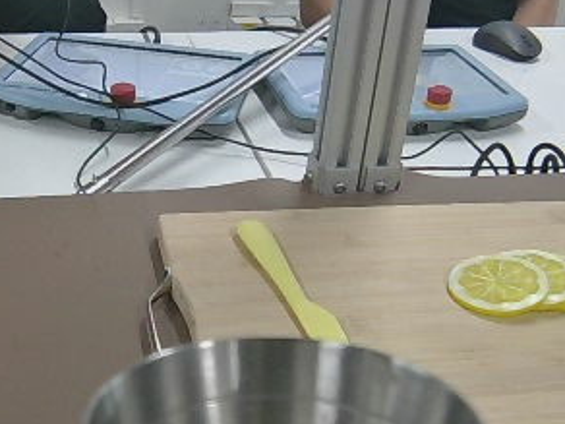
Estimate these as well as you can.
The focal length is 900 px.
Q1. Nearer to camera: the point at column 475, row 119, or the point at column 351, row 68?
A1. The point at column 351, row 68 is the nearer one.

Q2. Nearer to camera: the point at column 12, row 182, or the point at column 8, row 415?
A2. The point at column 8, row 415 is the nearer one.

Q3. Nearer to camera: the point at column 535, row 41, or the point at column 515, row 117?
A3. The point at column 515, row 117 is the nearer one.

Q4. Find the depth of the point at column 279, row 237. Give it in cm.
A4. Around 59.4 centimetres.

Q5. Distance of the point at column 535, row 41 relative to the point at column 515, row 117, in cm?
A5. Roughly 30.1 centimetres in a straight line.

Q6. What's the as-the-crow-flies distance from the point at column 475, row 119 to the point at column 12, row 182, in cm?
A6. Around 53.6 centimetres.

